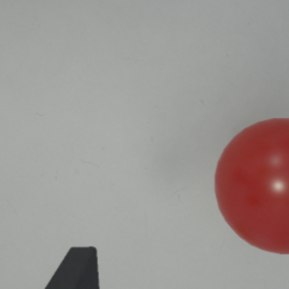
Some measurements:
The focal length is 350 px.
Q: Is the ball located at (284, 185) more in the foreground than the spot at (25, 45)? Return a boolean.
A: True
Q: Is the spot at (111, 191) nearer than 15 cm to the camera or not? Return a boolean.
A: False
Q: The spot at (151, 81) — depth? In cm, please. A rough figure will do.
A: 20 cm.
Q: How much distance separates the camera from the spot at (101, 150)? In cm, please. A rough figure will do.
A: 21 cm.
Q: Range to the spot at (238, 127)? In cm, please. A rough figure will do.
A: 20 cm.
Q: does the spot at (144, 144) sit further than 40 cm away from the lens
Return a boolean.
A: False
